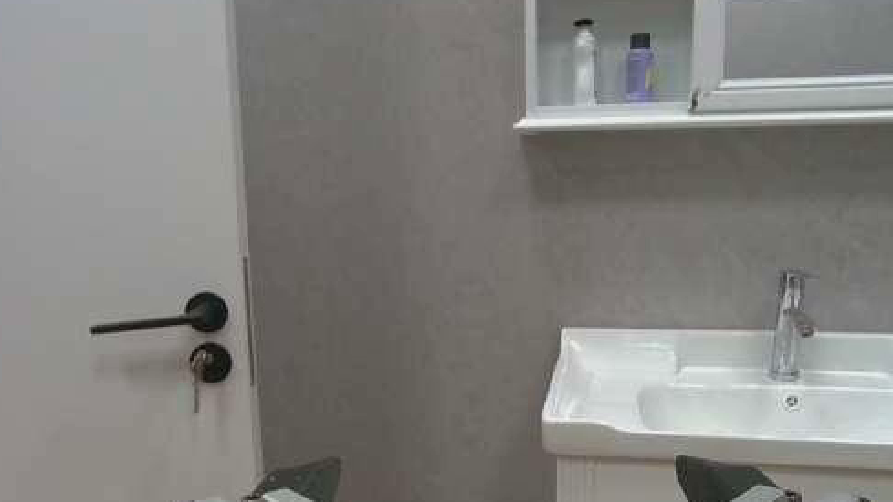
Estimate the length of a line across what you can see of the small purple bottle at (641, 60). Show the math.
True span ~ 11.6 cm
Edge pixels: (641, 33), (641, 101)
Span in pixels = 101 - 33 = 68 px
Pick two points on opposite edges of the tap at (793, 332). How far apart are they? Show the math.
True span ~ 19.0 cm
Edge pixels: (788, 379), (801, 273)
Span in pixels = sqrt((801 - 788)**2 + (379 - 273)**2) = 107 px
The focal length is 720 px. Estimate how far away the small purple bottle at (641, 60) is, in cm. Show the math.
Depth = focal length * true span / span in pixels = 720 * 11.6 / 68 = 122.8 cm
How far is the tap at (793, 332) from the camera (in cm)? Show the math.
Depth = focal length * true span / span in pixels = 720 * 19.0 / 107 = 127.9 cm
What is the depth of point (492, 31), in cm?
132.1
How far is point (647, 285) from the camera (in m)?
1.35
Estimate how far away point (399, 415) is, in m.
1.48
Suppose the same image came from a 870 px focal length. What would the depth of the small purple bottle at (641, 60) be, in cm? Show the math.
Depth = focal length * true span / span in pixels = 870 * 11.6 / 68 = 148.4 cm
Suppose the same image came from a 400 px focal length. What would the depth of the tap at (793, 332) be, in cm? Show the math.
Depth = focal length * true span / span in pixels = 400 * 19.0 / 107 = 71.0 cm
